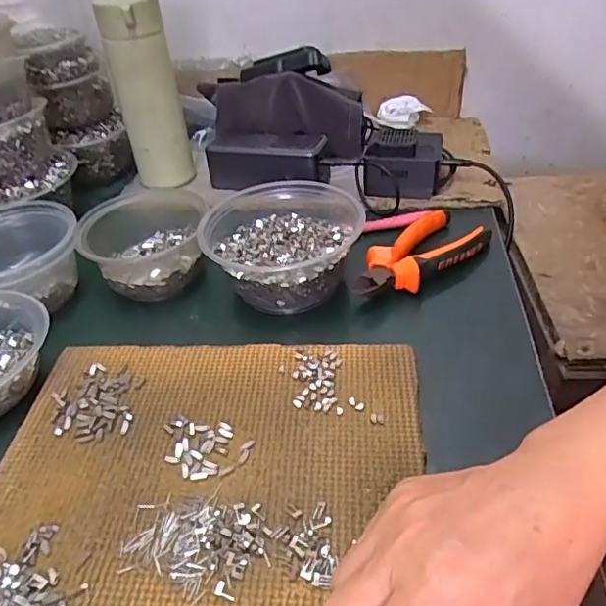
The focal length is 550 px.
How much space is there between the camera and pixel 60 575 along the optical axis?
0.296 meters

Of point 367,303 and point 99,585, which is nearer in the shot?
point 99,585

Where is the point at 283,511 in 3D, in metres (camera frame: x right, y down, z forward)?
(-0.011, 0.117, 0.313)

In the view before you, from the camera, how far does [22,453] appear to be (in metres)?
0.360

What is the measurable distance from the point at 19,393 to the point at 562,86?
0.668 metres

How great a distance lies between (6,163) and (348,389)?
391 millimetres

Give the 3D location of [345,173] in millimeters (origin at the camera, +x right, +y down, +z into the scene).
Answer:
(47, -145, 618)

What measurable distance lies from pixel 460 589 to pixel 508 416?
0.577 feet

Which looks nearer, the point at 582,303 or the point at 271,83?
the point at 582,303

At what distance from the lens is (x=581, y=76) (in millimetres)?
657

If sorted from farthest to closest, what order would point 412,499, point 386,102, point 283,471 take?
point 386,102 → point 283,471 → point 412,499

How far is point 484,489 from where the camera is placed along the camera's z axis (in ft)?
0.780

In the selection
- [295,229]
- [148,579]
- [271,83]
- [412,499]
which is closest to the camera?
[412,499]

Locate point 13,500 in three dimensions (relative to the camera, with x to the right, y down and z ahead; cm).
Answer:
(-17.4, 11.9, 33.5)

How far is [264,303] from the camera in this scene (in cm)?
44.9

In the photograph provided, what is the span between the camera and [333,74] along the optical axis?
0.708 metres

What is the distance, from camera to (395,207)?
1.853ft

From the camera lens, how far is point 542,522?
218mm

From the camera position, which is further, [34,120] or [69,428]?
[34,120]

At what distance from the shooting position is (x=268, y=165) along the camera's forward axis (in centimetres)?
58.8

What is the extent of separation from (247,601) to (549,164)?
697 mm

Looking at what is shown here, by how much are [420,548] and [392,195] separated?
0.411 m

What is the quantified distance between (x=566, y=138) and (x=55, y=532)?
726 millimetres
